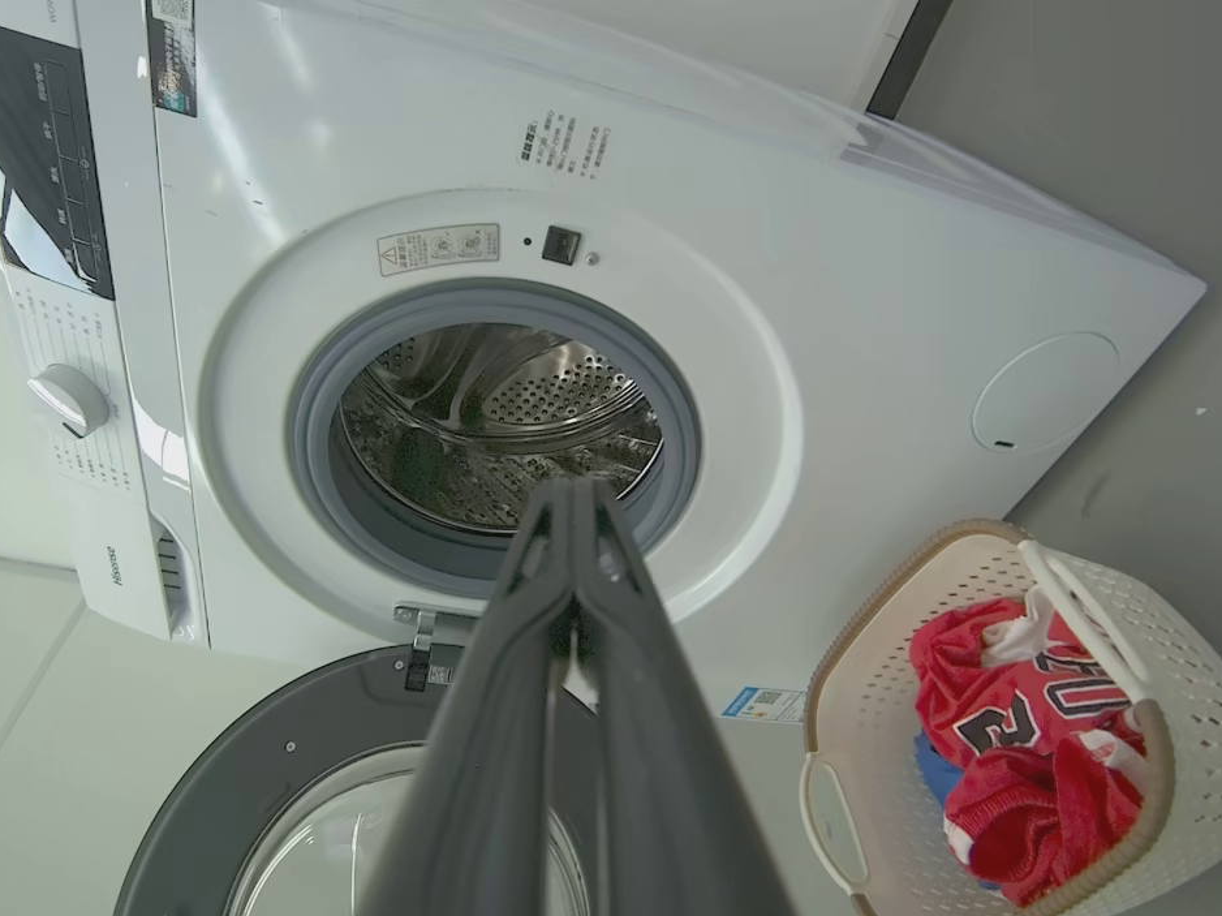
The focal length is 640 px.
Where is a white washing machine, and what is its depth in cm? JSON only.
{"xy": [439, 252], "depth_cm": 41.9}
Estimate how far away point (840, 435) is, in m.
0.501
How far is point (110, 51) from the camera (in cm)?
32.8
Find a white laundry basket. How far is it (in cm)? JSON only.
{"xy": [1214, 796], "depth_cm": 32.3}
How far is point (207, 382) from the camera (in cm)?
46.1
